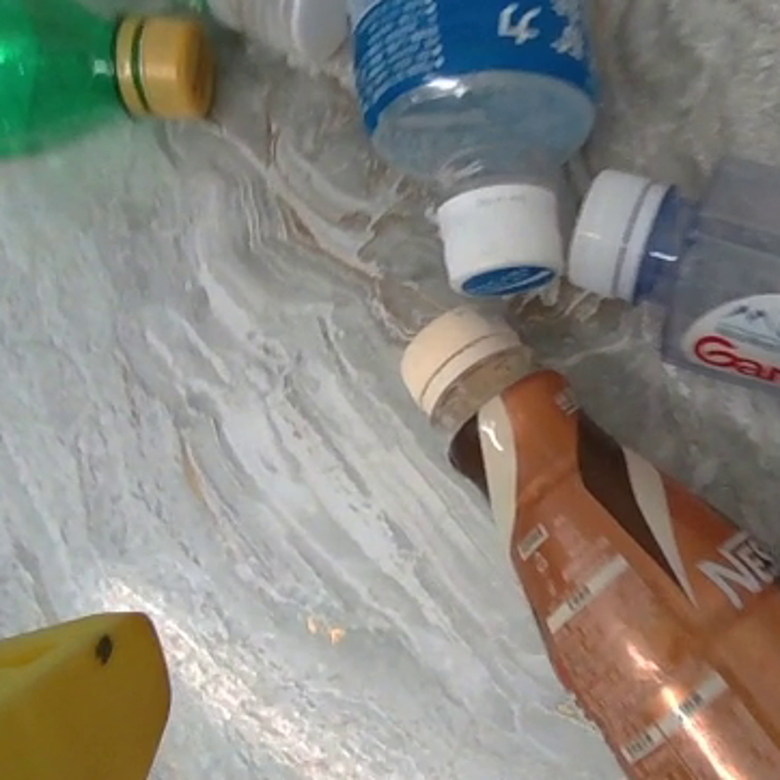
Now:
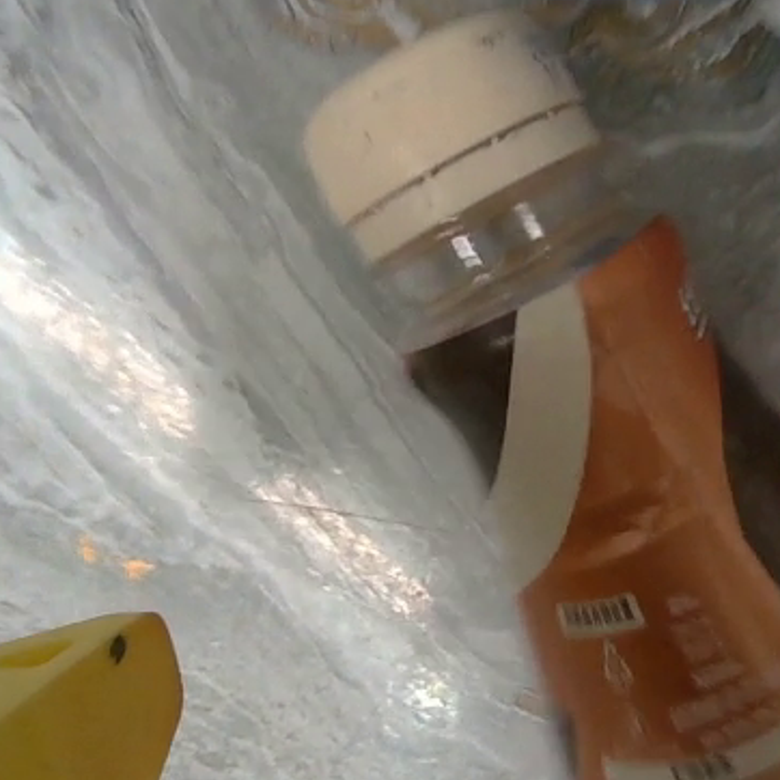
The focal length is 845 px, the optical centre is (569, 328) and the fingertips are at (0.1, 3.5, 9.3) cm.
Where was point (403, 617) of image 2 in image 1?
[481, 651]
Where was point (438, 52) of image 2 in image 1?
[441, 321]
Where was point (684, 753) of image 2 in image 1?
[570, 592]
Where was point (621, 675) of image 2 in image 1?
[543, 565]
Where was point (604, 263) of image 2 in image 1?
[514, 384]
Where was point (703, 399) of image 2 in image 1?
[565, 432]
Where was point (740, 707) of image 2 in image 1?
[589, 561]
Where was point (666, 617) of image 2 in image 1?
[554, 528]
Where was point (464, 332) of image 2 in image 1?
[462, 428]
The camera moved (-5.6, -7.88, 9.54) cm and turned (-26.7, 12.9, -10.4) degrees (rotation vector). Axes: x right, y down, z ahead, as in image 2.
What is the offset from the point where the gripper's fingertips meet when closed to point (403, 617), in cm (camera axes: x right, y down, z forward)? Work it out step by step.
In image 1: (481, 651)
Lens distortion: small
Without the rotation = (481, 651) rotated by (26.7, -12.9, 10.4) degrees = (268, 210)
Parallax in y = 210 - 617 = -407 px
Pixels from centre = 210 - 328 = -118 px
Depth = (focal length * move down - pixels from centre * move ahead) / parallax = (845 * (-7.88) - (-118) * 9.54) / (-407) = (-6658.6 - (-1125.72)) / (-407) = -5532.88 / (-407) = 13.6 cm
Right of the camera = (x - centre x) * depth / focal length = (403 - 569) * 13.6 / 845 = -2.7 cm
Down from the camera = (y - centre y) * depth / focal length = (617 - 328) * 13.6 / 845 = 4.7 cm
Offset = (right, down, depth) - fingertips = (-2.7, 4.7, 13.6) - (0.1, 3.5, 9.3) = (-2.8, 1.2, 4.3) cm
Would the fingertips close on that exact spot? no
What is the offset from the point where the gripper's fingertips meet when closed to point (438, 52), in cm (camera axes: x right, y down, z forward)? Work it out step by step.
In image 1: (441, 321)
Lens distortion: small
Without the rotation = (441, 321) rotated by (26.7, -12.9, 10.4) degrees = (246, -171)
Parallax in y = -171 - 52 = -223 px
Pixels from centre = -171 - 328 = -499 px
Depth = (focal length * move down - pixels from centre * move ahead) / parallax = (845 * (-7.88) - (-499) * 9.54) / (-223) = (-6658.6 - (-4760.46)) / (-223) = -1898.14 / (-223) = 8.5 cm
Right of the camera = (x - centre x) * depth / focal length = (438 - 569) * 8.5 / 845 = -1.3 cm
Down from the camera = (y - centre y) * depth / focal length = (52 - 328) * 8.5 / 845 = -2.8 cm
Offset = (right, down, depth) - fingertips = (-1.3, -2.8, 8.5) - (0.1, 3.5, 9.3) = (-1.4, -6.3, -0.8) cm
Would the fingertips close on that exact spot? no
